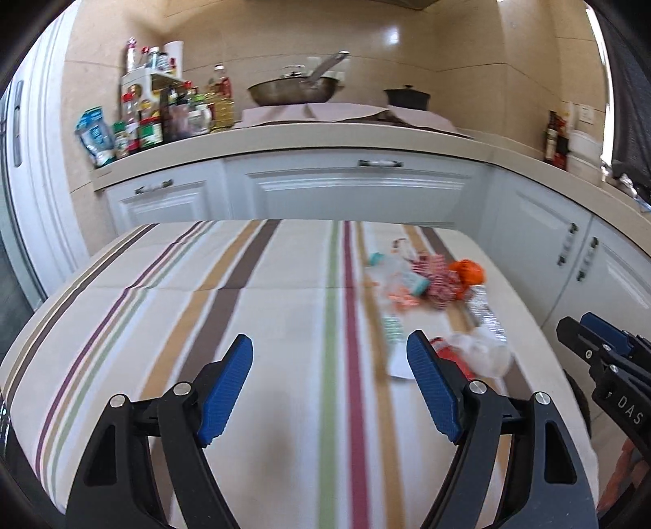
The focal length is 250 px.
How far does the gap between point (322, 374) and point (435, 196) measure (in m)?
0.667

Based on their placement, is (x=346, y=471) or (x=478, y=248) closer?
(x=346, y=471)

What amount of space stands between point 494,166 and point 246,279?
2.656 ft

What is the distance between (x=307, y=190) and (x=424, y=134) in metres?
0.350

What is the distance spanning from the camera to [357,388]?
17.8 cm

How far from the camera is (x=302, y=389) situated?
0.583 ft

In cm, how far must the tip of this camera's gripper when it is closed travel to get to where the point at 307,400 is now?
7.3

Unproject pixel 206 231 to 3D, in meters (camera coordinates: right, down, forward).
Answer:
(-0.233, -0.079, 0.429)

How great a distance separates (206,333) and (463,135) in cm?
83.4

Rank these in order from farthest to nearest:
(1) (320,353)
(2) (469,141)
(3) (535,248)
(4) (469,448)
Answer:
(2) (469,141)
(3) (535,248)
(1) (320,353)
(4) (469,448)

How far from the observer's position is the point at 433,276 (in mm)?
259

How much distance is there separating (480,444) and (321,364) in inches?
6.41

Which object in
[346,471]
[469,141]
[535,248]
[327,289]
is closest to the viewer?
[346,471]

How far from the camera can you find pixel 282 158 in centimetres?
55.4

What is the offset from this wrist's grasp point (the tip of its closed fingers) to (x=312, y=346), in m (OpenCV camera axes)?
(-0.014, 0.030, 0.083)

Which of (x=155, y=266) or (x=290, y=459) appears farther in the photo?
(x=155, y=266)

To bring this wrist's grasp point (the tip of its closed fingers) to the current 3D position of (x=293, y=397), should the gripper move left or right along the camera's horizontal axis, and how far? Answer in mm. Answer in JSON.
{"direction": "left", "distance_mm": 27}

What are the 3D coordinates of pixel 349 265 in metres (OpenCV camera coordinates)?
(0.027, -0.011, 0.326)

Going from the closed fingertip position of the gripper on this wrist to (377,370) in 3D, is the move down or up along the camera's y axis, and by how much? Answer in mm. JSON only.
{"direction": "down", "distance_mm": 45}

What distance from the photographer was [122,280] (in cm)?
29.3

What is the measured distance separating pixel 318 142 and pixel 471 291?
47.6 cm

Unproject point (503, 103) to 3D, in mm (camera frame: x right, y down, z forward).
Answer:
(636, -622, 583)

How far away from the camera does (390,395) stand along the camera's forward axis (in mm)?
171

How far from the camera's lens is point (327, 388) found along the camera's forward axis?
179 mm

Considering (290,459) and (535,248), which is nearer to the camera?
(290,459)

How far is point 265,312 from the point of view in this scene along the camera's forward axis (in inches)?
9.81

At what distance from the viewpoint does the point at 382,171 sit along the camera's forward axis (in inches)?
24.24
